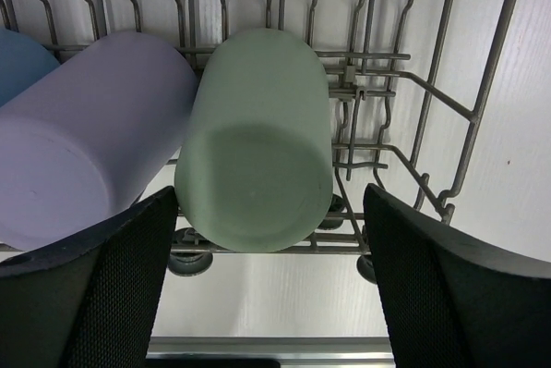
the pale green cup located at column 254, row 185 horizontal offset from tool tip - Left: 0.4 cm
fingertips to the lavender plastic cup located at column 65, row 155 - 7.6 cm
